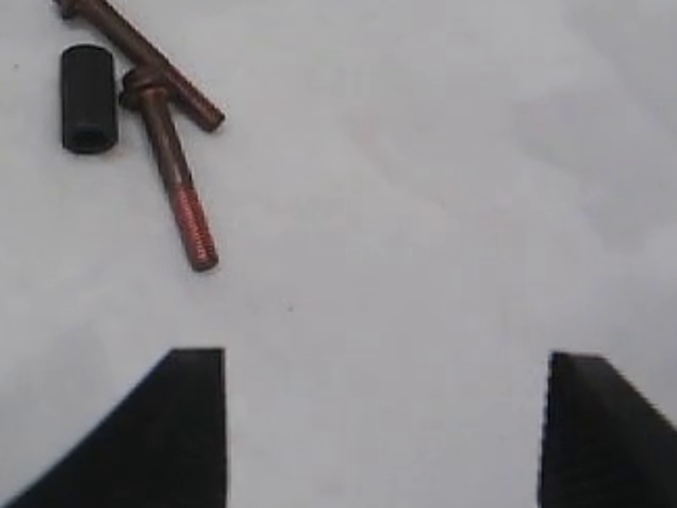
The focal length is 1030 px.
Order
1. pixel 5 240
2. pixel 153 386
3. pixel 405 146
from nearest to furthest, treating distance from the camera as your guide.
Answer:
pixel 153 386 → pixel 5 240 → pixel 405 146

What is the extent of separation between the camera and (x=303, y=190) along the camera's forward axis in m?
0.376

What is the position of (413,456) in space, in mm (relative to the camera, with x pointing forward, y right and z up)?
(344, 25, -66)

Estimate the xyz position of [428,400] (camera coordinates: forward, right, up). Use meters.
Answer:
(0.357, 0.031, -0.050)

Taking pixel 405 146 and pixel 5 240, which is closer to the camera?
pixel 5 240

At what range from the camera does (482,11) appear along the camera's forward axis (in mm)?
478

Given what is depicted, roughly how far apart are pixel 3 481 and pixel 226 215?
114mm

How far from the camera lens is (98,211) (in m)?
0.334

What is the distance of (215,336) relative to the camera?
33.2cm

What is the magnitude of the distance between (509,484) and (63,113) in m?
0.193

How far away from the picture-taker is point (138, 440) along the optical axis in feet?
0.313

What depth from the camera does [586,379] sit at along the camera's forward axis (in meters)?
0.107

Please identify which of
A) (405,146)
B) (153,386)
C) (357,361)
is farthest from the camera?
(405,146)

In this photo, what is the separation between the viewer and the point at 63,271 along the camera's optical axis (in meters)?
0.318

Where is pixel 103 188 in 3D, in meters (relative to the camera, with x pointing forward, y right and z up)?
(0.339, -0.077, 0.022)

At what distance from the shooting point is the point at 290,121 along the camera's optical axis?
39.0 cm

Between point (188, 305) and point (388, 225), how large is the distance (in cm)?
9.0

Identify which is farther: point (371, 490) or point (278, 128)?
point (278, 128)

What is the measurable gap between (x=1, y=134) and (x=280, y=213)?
0.097 metres

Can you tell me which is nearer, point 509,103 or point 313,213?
point 313,213

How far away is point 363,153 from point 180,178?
0.281 ft

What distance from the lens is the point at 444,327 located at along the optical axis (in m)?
0.376

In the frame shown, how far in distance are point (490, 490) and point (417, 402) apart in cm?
3.7
